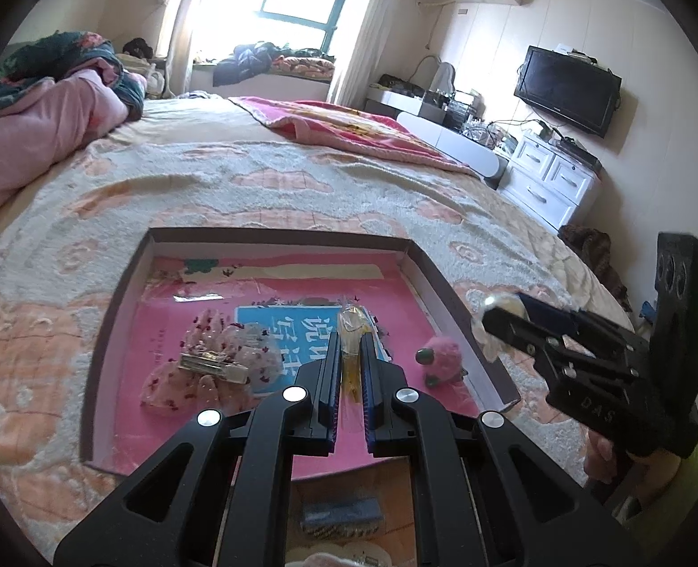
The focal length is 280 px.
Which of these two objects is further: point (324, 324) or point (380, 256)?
point (380, 256)

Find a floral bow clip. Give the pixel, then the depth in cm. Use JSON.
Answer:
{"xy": [215, 361], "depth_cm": 15.3}

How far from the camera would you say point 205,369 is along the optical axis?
0.485 feet

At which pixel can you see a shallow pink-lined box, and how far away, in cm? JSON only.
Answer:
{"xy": [432, 277], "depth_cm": 29.4}

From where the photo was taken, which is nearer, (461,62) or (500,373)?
(500,373)

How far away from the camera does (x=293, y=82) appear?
211.3 centimetres

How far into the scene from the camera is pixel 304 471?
0.460 ft

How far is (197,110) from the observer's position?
32.72 inches

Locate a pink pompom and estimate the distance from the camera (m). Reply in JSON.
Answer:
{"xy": [442, 357], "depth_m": 0.204}

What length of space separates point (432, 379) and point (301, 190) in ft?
1.179

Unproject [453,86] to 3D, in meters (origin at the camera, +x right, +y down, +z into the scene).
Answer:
(0.984, -1.838, 1.967)

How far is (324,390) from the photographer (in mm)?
80

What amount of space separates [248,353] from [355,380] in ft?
0.298

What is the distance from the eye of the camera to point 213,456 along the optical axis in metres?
0.049

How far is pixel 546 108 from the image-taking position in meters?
1.227

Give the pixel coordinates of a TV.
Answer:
(568, 89)

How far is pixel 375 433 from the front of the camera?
6.3 cm

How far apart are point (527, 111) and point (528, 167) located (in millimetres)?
621

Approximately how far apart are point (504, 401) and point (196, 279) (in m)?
0.298

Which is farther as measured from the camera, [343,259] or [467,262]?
[467,262]

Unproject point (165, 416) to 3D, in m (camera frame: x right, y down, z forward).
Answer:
(-0.120, 0.088, 0.135)
